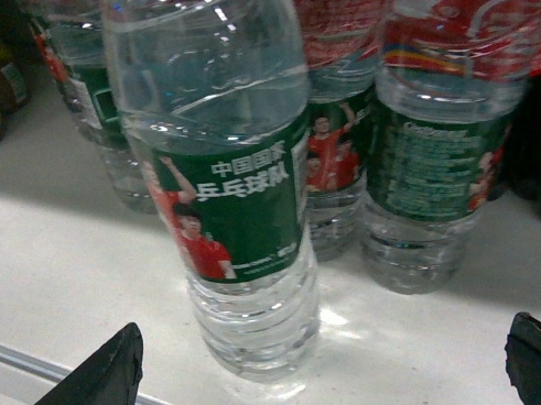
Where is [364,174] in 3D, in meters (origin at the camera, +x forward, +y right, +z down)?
(0.240, 0.051, -0.015)

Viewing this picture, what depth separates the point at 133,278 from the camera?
284 millimetres

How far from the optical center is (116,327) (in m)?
0.257

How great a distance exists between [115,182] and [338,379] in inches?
8.17

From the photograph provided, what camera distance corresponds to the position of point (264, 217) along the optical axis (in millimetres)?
140

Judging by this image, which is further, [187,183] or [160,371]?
[160,371]

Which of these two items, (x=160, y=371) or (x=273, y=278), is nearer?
(x=273, y=278)

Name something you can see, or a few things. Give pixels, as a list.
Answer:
- water (234,181)

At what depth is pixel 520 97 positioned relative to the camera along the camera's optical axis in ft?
0.603

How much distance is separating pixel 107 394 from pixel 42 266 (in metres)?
0.252

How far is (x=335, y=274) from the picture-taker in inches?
10.68

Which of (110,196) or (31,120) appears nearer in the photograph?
(110,196)

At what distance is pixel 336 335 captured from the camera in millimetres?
241

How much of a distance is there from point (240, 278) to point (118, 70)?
0.252ft

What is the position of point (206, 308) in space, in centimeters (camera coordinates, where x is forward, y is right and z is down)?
(17.6, -2.6, 4.3)

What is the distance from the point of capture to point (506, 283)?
25.8 cm

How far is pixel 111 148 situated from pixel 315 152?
0.483ft

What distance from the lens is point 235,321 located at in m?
0.178
